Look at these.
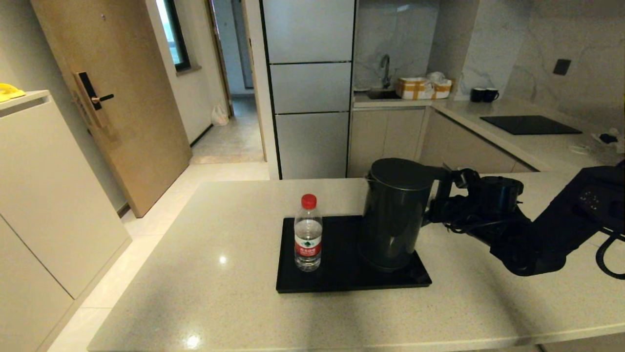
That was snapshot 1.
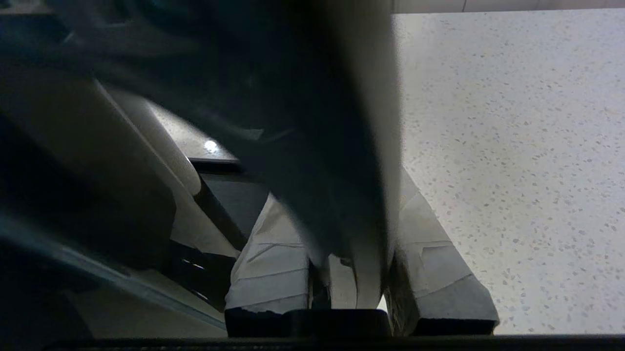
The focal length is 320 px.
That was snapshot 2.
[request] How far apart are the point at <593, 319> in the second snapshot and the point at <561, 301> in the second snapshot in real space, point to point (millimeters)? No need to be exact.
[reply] about 19 millimeters
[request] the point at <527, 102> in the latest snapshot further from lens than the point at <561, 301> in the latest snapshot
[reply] yep
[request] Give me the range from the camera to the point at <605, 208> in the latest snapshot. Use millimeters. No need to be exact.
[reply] about 249 millimeters
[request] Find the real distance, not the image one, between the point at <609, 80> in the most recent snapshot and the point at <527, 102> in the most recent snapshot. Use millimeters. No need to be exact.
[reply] about 86 millimeters
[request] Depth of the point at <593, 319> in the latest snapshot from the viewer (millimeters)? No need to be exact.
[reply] about 212 millimeters
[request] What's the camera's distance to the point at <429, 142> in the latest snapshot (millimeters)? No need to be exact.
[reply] about 305 millimeters
